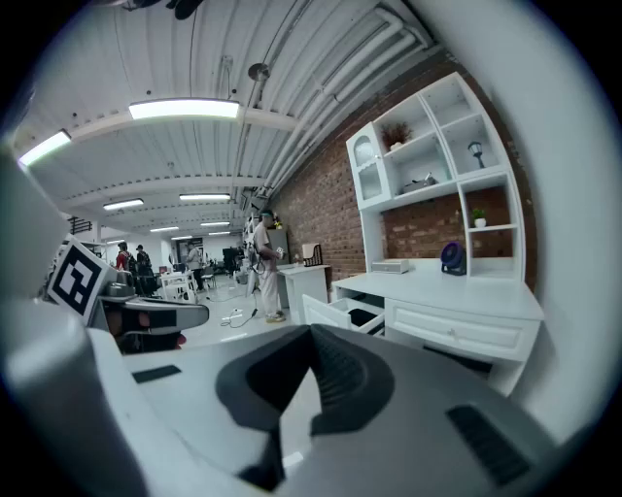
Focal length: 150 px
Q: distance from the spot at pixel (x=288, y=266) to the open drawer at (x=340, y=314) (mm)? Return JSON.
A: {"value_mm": 2033}
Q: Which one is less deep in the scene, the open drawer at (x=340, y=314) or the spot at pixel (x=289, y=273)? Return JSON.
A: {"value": "open drawer at (x=340, y=314)"}
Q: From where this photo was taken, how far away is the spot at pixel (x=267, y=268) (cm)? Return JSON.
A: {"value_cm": 192.3}
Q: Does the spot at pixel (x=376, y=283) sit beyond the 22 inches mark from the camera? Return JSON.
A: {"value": true}
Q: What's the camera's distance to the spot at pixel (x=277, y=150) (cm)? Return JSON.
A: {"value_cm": 243.3}
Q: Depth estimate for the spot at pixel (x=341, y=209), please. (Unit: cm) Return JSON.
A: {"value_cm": 174.0}
